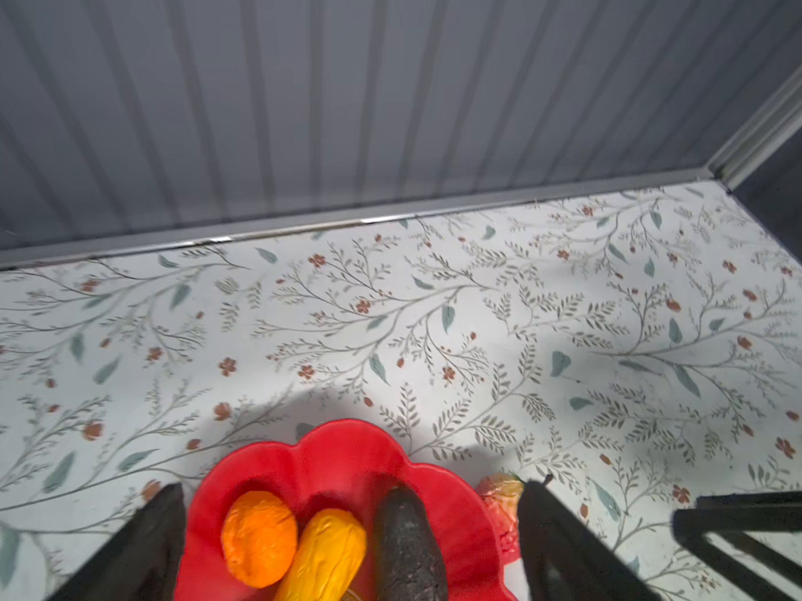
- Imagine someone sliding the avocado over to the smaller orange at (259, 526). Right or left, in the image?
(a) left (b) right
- (a) left
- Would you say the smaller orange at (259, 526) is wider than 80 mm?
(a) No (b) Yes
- (a) No
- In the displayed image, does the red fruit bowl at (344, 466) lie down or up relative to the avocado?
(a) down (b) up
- (b) up
